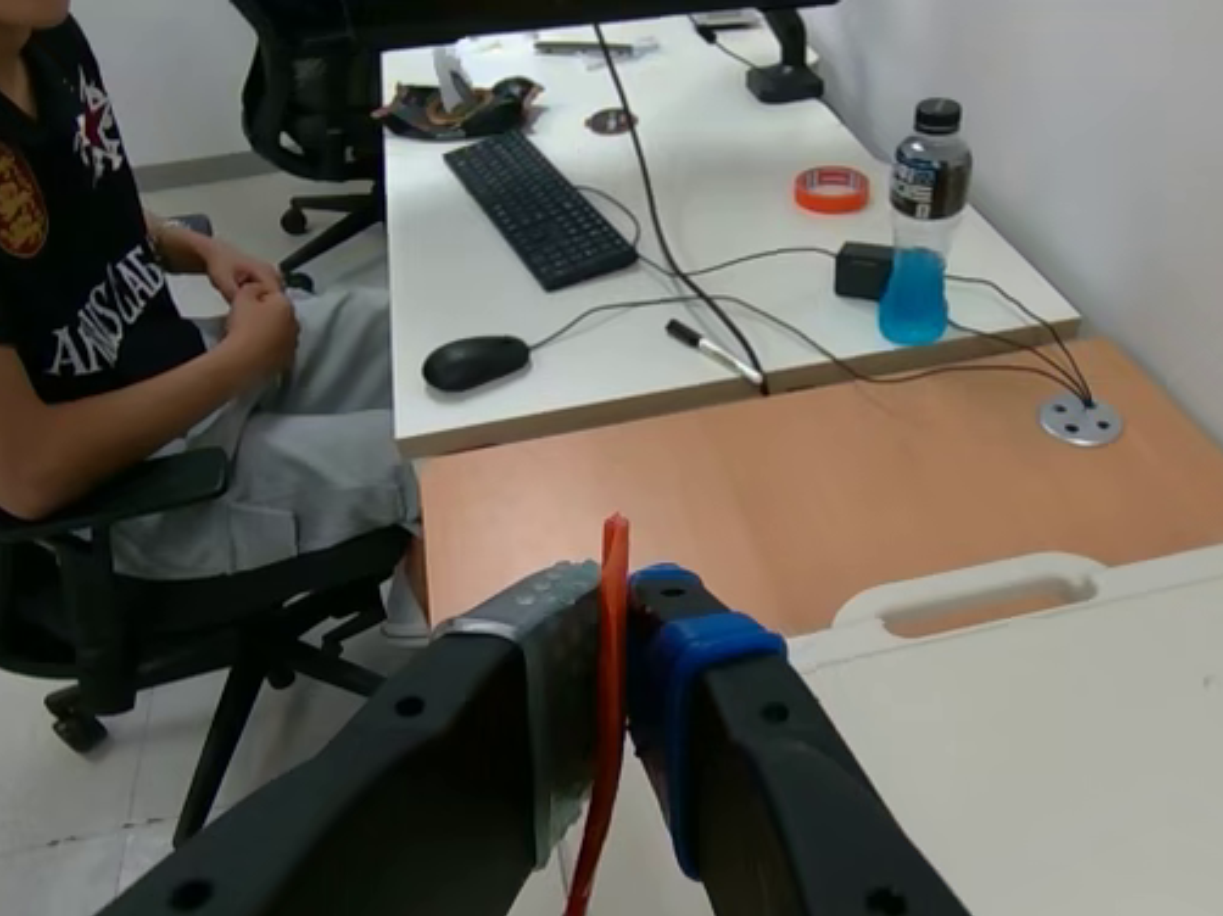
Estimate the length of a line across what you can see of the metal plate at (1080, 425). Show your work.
Physical size ≈ 7.3 cm
Edge pixels: (1041, 408), (1120, 434)
Size in pixels = √((1120 − 1041)² + (434 − 408)²) = 83 px
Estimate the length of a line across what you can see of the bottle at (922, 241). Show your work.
Physical size ≈ 22.3 cm
Edge pixels: (908, 345), (943, 99)
Size in pixels = √((943 − 908)² + (345 − 99)²) = 248 px
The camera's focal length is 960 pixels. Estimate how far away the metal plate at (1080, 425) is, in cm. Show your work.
Depth = focal length × physical size / size in pixels = 960 × 7.3 / 83 = 84.4 cm
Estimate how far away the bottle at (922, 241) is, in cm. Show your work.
Depth = focal length × physical size / size in pixels = 960 × 22.3 / 248 = 86.3 cm
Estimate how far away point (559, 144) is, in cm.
130.6
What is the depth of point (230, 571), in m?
1.092
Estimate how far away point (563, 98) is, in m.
1.424
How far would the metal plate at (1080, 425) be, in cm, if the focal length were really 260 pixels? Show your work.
Depth = focal length × physical size / size in pixels = 260 × 7.3 / 83 = 22.9 cm
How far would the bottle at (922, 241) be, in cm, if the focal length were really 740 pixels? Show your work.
Depth = focal length × physical size / size in pixels = 740 × 22.3 / 248 = 66.5 cm
